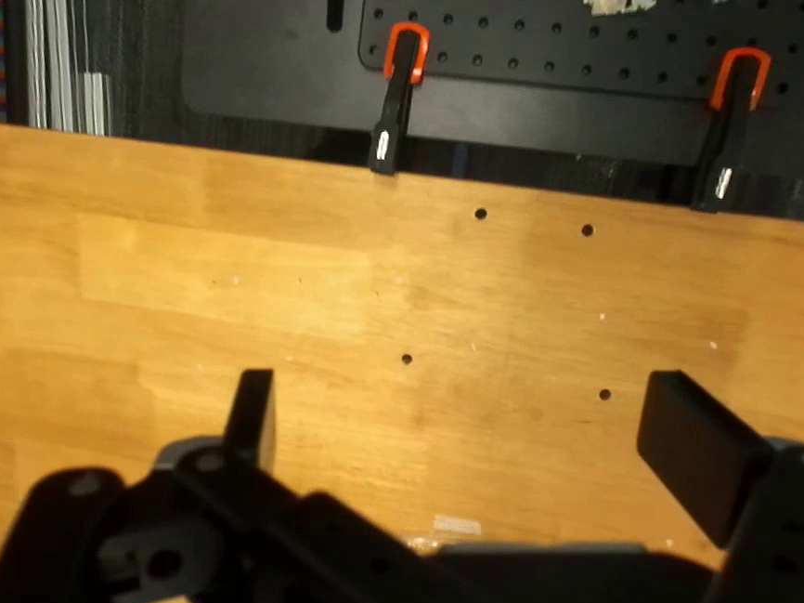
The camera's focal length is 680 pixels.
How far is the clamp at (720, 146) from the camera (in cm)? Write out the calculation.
True size ≈ 10.7 cm
Opposite edges: (702, 210), (750, 48)
Size in pixels = √((750 − 702)² + (210 − 48)²) = 169 px
Depth = focal length × true size ÷ size in pixels = 680 × 10.7 ÷ 169 = 43.1 cm
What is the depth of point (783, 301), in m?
0.50
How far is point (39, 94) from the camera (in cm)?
130.3
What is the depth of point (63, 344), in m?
0.65
